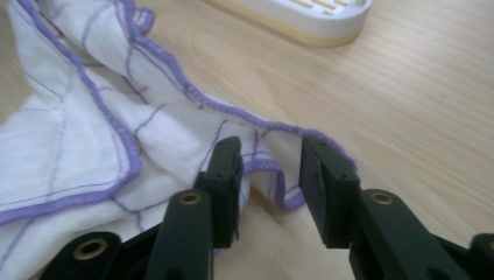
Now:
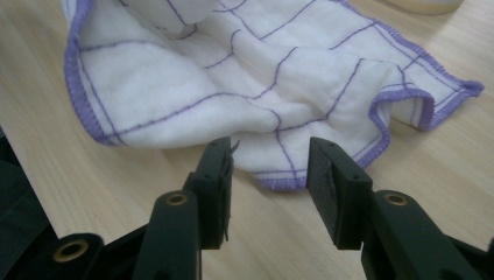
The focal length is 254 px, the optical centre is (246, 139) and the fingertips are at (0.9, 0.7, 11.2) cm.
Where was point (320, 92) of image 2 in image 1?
[181, 162]
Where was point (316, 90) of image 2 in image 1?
[175, 160]
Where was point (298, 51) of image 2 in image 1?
[160, 114]
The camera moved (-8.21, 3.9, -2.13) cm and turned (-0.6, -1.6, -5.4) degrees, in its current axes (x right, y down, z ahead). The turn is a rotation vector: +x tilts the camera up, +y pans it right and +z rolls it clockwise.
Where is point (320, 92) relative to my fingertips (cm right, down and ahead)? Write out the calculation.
Match in image 1: (181, 162)
Lens distortion: small
With the camera's turn undone = (181, 162) rotated by (0.6, 1.6, 5.4) degrees = (187, 153)
Parallax in x = 187 - 320 = -133 px
Pixels from centre = 187 - 246 = -59 px
Depth = (focal length × move right - pixels from centre × move ahead) / parallax = (254 × (-8.21) - (-59) × (-2.13)) / (-133) = (-2085.34 - 125.67) / (-133) = -2211.01 / (-133) = 16.6 cm
Right of the camera = (x - centre x) × depth / focal length = (320 - 246) × 16.6 / 254 = 4.8 cm
Down from the camera = (y - centre y) × depth / focal length = (92 - 139) × 16.6 / 254 = -3.1 cm
Offset = (right, down, depth) - fingertips = (4.8, -3.1, 16.6) - (0.9, 0.7, 11.2) = (3.9, -3.8, 5.4) cm
Would closing now pinch that exact spot? no
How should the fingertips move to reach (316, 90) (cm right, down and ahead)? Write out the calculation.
Match in image 1: (175, 160)
Lens distortion: small
With the camera's turn undone = (175, 160) rotated by (0.6, 1.6, 5.4) degrees = (181, 151)
Parallax in x = 181 - 316 = -135 px
Pixels from centre = 181 - 246 = -65 px
Depth = (focal length × move right - pixels from centre × move ahead) / parallax = (254 × (-8.21) - (-65) × (-2.13)) / (-135) = (-2085.34 - 138.45) / (-135) = -2223.79 / (-135) = 16.5 cm
Right of the camera = (x - centre x) × depth / focal length = (316 - 246) × 16.5 / 254 = 4.5 cm
Down from the camera = (y - centre y) × depth / focal length = (90 - 139) × 16.5 / 254 = -3.2 cm
Offset = (right, down, depth) - fingertips = (4.5, -3.2, 16.5) - (0.9, 0.7, 11.2) = (3.6, -3.9, 5.3) cm
Would closing now pinch that exact spot? no
